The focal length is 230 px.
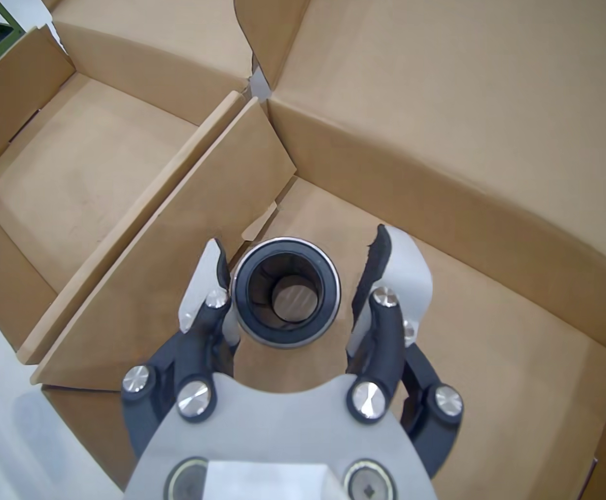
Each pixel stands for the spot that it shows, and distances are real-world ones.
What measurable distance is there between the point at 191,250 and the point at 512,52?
194mm

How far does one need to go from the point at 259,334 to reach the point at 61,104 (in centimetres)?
37.7

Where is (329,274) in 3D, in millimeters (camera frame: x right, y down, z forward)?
(12, 11, 108)

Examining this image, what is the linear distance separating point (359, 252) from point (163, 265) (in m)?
0.131

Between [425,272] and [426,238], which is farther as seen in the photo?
[426,238]

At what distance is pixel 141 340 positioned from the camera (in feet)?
0.479

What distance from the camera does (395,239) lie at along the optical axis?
101mm

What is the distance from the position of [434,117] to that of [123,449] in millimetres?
227

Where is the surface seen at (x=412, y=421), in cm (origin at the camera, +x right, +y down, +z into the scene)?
(3.2, 5.0, 6.8)

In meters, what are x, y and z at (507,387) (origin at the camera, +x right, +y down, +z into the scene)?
(0.130, 0.088, 0.145)

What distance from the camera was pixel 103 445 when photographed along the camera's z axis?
0.104 metres

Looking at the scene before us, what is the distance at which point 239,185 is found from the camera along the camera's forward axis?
0.153 meters

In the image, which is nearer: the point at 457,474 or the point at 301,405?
the point at 301,405

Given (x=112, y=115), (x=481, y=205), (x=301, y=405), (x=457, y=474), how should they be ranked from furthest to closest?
(x=112, y=115)
(x=457, y=474)
(x=481, y=205)
(x=301, y=405)

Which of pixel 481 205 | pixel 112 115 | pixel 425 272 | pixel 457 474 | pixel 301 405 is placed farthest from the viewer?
pixel 112 115

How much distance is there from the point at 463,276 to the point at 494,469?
0.121 m

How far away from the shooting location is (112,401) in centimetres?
13.2

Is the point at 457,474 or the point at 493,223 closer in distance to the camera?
the point at 493,223

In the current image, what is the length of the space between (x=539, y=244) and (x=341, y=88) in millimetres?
128

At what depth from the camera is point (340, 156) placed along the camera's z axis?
139 millimetres

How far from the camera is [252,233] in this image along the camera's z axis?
0.573ft

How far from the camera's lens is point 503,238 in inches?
4.73

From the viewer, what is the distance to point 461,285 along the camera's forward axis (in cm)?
16.0
